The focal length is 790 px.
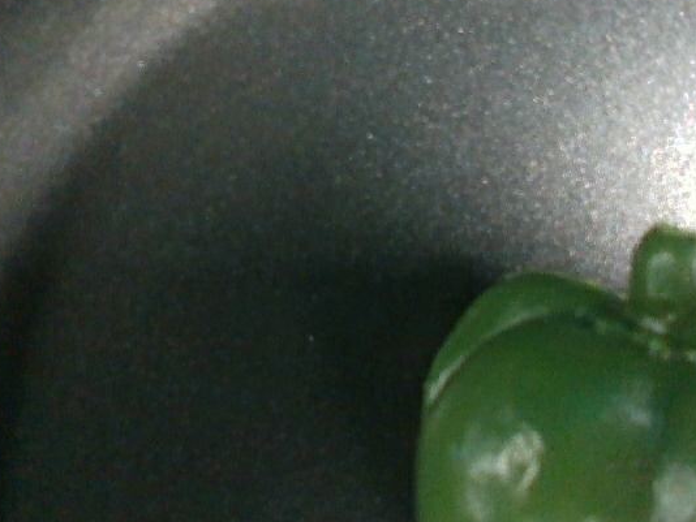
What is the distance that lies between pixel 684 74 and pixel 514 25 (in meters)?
0.023

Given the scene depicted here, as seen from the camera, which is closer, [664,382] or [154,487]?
[664,382]

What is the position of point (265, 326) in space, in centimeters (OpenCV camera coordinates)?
(-1.1, 0.9, 10.7)

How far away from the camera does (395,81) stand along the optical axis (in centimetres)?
10.6

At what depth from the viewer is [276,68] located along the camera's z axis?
10.7cm

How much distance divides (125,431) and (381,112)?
55mm

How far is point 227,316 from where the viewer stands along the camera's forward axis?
0.107 m

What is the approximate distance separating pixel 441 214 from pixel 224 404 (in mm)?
39

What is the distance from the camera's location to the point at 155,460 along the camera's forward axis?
0.108 m

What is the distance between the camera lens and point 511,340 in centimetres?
7.6

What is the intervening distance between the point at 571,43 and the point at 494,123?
14 millimetres

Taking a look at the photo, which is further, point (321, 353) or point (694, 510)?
point (321, 353)

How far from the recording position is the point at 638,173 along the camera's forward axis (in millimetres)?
105

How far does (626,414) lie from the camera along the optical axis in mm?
67

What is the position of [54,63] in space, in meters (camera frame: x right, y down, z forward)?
(-0.037, -0.025, 0.102)

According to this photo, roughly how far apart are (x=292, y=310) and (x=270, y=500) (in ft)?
0.084

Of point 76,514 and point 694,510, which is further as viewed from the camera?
point 76,514

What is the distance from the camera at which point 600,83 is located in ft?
0.346

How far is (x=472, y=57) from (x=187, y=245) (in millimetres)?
46

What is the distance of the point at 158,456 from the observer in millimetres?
108

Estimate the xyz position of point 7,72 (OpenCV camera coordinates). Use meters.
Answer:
(-0.042, -0.024, 0.100)
